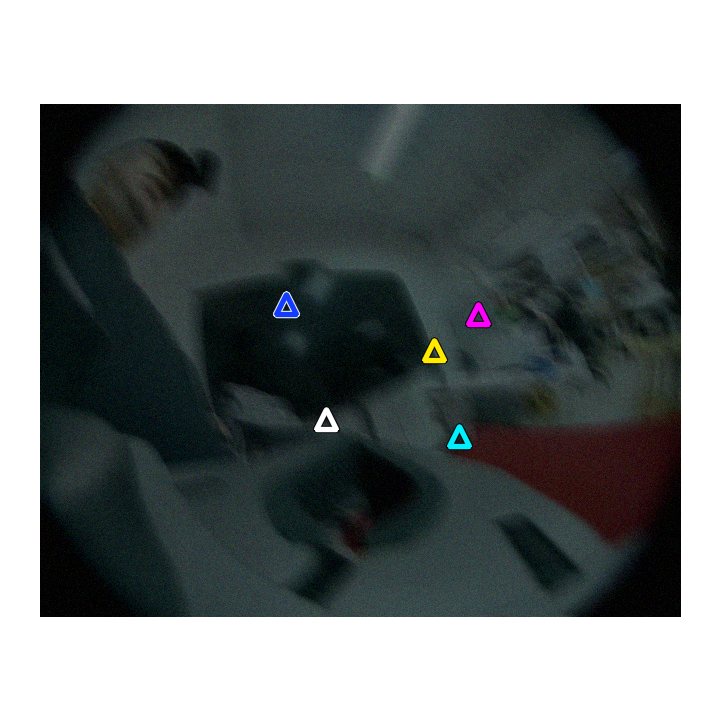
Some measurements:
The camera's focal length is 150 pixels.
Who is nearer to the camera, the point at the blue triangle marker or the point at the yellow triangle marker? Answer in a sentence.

Pretty sure it's the point at the blue triangle marker.

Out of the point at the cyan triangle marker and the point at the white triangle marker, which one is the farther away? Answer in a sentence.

The point at the cyan triangle marker is deeper.

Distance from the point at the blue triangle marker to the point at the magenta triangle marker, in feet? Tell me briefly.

About 5.5 ft apart.

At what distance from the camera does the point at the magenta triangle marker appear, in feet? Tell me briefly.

Approximately 4.2 ft.

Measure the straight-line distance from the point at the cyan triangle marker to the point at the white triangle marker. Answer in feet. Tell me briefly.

Straight line: 5.0 ft.

